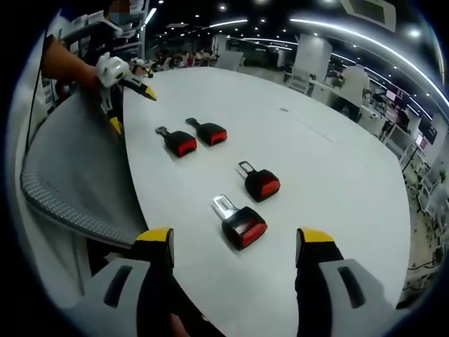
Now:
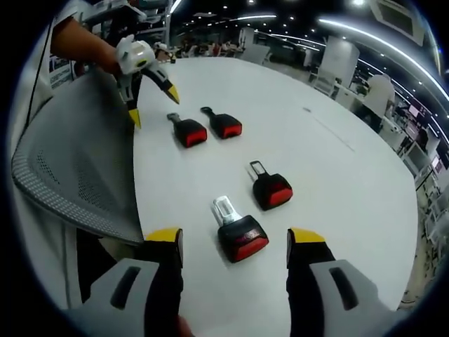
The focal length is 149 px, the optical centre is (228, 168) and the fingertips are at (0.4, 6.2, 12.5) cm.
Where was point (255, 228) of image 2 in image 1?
[254, 216]
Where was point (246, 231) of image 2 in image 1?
[247, 220]
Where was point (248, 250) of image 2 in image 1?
[251, 236]
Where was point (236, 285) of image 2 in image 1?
[242, 271]
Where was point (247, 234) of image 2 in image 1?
[248, 222]
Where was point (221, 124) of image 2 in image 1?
[207, 132]
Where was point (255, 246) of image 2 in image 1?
[257, 232]
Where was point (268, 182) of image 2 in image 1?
[257, 177]
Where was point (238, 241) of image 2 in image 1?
[241, 229]
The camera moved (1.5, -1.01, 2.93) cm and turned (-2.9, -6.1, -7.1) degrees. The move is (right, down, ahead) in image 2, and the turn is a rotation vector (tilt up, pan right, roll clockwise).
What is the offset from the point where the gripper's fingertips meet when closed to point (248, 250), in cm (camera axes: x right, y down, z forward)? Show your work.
Same point in image 1: (251, 236)
Lens distortion: too large to triangulate
Depth by eye ~ 15.0 cm
Right of the camera ~ 2.2 cm
Down from the camera ~ 9.4 cm
From the fingertips = (right, down, depth) - fingertips = (2.2, 9.4, 15.0) - (0.4, 6.2, 12.5) = (1.8, 3.2, 2.5) cm
Is that point where the fingertips would close? no
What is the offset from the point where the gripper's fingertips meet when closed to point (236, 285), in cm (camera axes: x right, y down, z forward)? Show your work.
Same point in image 1: (242, 271)
Lens distortion: too large to triangulate
Depth by eye ~ 13.6 cm
Right of the camera ~ 0.9 cm
Down from the camera ~ 13.9 cm
From the fingertips = (right, down, depth) - fingertips = (0.9, 13.9, 13.6) - (0.4, 6.2, 12.5) = (0.5, 7.7, 1.1) cm
Is that point where the fingertips would close? no
